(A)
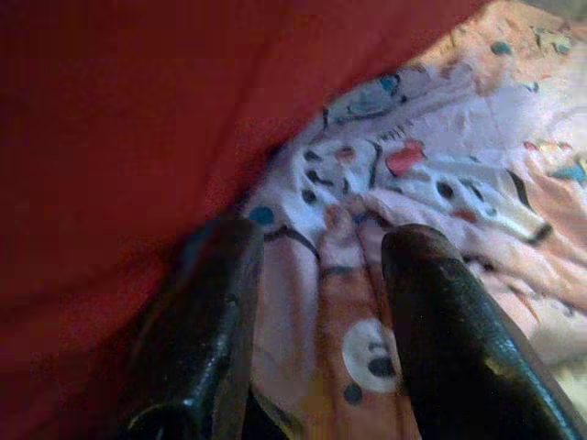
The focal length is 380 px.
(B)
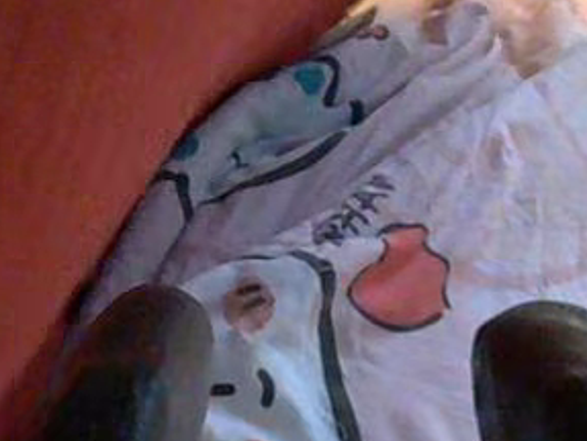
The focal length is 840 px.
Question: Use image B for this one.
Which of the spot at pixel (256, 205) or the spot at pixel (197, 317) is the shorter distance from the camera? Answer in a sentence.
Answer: In the comparison between the spot at pixel (256, 205) and the spot at pixel (197, 317), the closer to the camera is the spot at pixel (197, 317).

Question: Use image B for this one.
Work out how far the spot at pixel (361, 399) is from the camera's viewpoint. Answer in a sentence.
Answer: The estimated depth of the spot at pixel (361, 399) from the camera is 14.4 inches.

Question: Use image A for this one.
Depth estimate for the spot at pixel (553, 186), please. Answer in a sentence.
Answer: The spot at pixel (553, 186) has a depth from the camera of 16.8 inches.

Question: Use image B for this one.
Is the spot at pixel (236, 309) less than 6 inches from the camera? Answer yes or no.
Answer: No

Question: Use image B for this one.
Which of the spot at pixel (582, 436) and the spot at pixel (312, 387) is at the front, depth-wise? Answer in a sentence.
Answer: Of the spot at pixel (582, 436) and the spot at pixel (312, 387), the camera is closer to the spot at pixel (582, 436).

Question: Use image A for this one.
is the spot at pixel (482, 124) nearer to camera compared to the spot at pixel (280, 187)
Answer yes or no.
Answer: No

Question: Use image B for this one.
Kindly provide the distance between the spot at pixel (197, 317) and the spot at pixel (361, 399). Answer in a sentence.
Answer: The segment joining the spot at pixel (197, 317) and the spot at pixel (361, 399) has a length of 10.7 inches.

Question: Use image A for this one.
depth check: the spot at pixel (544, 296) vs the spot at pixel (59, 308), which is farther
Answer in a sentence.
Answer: Of the spot at pixel (544, 296) and the spot at pixel (59, 308), the camera is farther from the spot at pixel (544, 296).

